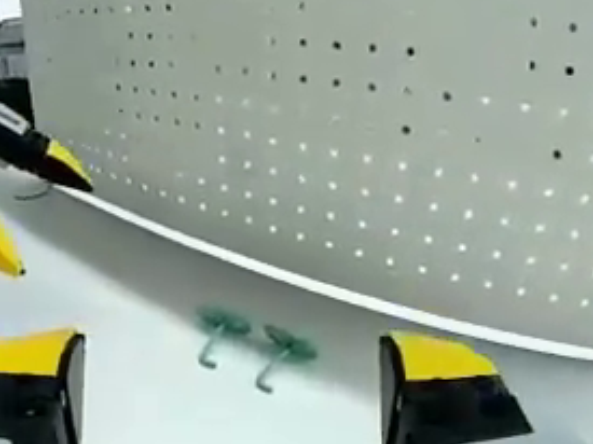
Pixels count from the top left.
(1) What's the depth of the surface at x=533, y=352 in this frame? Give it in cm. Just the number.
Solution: 31.2
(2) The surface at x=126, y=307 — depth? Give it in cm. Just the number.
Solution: 35.9
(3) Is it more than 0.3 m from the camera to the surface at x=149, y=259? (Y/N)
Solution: Y
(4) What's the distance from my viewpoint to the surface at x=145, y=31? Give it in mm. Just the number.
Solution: 362
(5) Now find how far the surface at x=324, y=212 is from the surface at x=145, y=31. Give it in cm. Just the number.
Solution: 22.2
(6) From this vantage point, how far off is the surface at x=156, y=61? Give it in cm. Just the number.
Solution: 37.1
